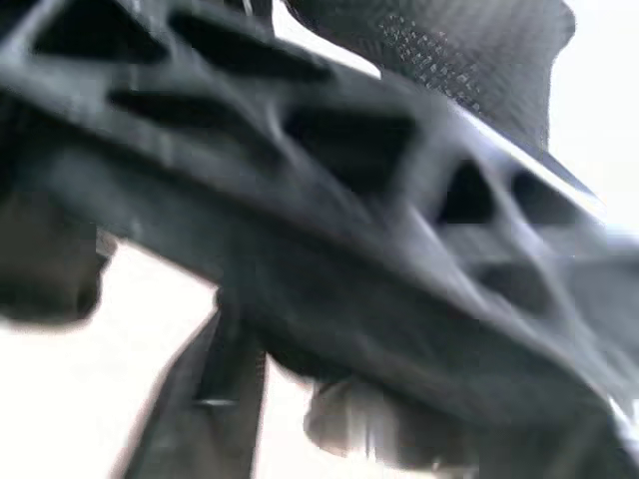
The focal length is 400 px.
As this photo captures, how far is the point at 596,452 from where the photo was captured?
0.064 m

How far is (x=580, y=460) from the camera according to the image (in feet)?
0.213

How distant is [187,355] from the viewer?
2.94 inches

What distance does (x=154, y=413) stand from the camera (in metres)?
0.065

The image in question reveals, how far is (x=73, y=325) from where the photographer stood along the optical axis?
0.097 m

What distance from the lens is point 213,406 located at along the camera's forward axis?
68mm
